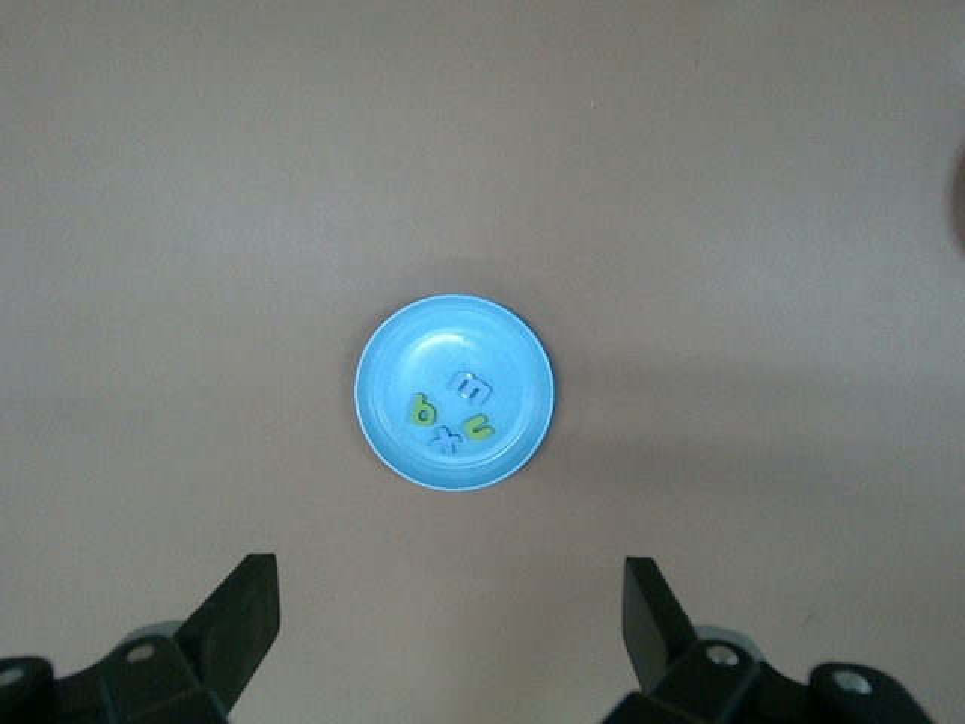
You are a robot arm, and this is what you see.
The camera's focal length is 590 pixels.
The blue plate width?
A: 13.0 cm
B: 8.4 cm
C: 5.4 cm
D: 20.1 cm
D: 20.1 cm
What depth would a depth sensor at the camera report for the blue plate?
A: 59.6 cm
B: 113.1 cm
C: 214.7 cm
A: 59.6 cm
